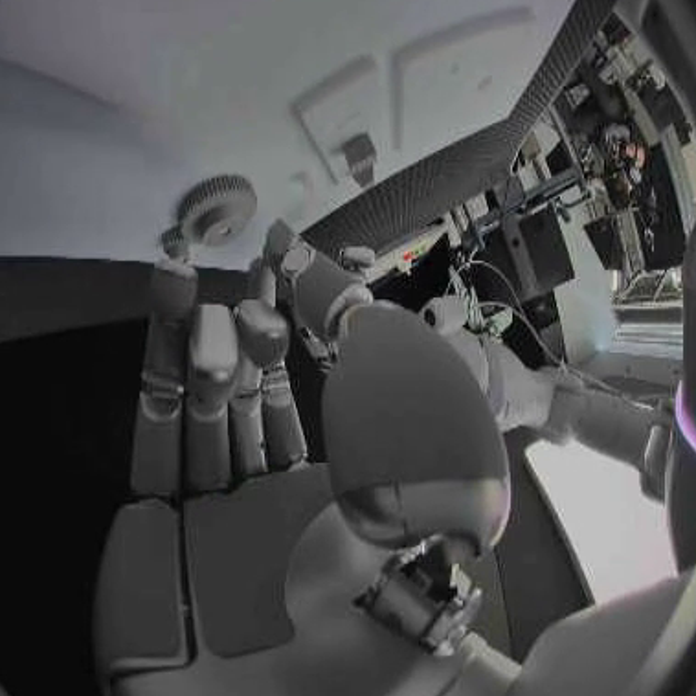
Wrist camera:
[request] Give the depth of the point at x=149, y=202 relative to the camera. Answer in a sentence.
[reply] The point at x=149, y=202 sits about 10.7 centimetres away.
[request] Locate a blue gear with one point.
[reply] I can't see the blue gear here.
[request] Which of the point at x=212, y=276 and the gear at x=215, y=206 is at the front, depth-wise? Answer in a sentence.
[reply] It looks like the gear at x=215, y=206 is nearer.
